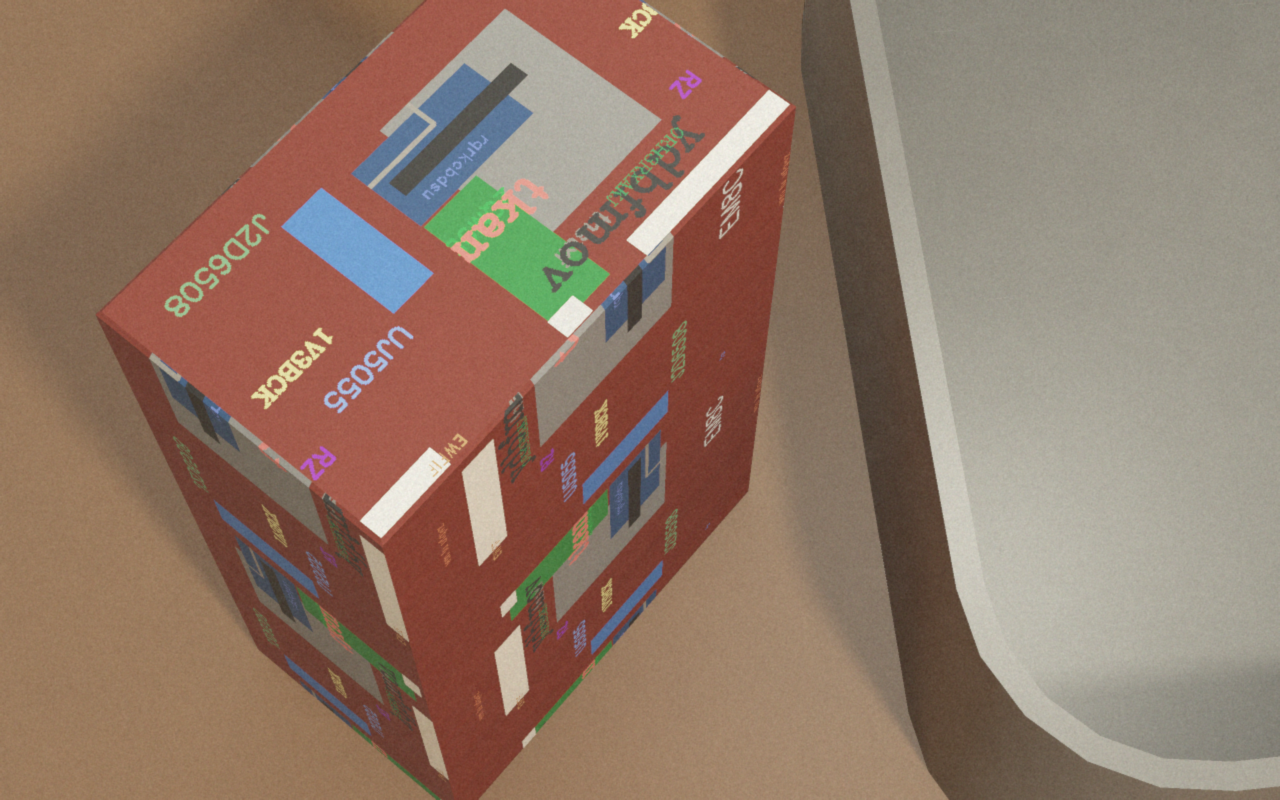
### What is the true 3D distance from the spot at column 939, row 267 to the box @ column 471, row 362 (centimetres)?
Around 21.1 centimetres, point to point.

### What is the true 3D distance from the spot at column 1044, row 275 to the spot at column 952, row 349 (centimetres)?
Around 3.0 centimetres, point to point.

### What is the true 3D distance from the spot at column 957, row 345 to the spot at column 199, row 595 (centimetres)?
Around 18.0 centimetres, point to point.

